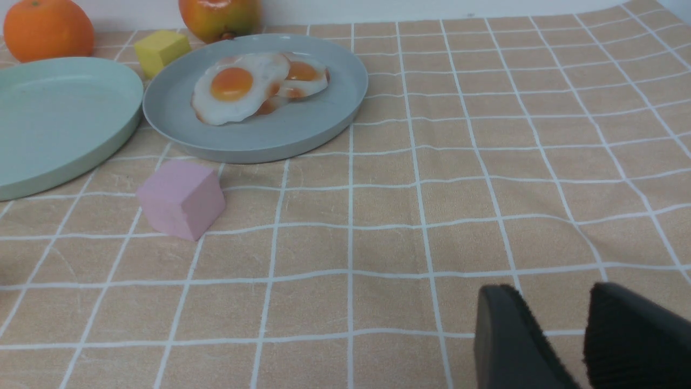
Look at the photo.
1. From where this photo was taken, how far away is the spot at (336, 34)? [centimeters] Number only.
53.2
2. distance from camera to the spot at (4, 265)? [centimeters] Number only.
30.9
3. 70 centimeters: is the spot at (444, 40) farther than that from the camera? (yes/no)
no
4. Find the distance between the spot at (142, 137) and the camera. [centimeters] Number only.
40.2
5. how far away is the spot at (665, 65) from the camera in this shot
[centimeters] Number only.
44.6
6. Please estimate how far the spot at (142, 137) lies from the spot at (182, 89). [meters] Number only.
0.068
